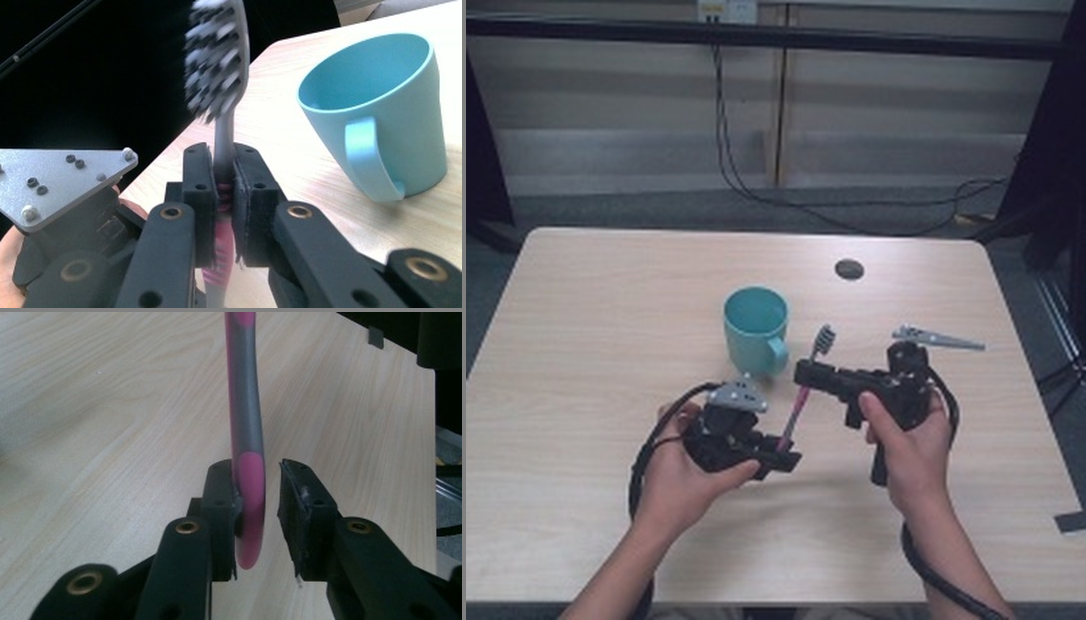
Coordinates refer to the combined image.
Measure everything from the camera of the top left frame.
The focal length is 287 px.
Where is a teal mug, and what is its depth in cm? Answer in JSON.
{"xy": [379, 111], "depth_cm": 16.8}
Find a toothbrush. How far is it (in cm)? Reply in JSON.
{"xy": [217, 71], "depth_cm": 7.9}
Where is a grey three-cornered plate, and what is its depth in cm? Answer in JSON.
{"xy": [40, 175], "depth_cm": 13.8}
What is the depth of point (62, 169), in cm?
14.2
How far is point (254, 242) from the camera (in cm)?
8.2
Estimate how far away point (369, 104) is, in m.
0.167
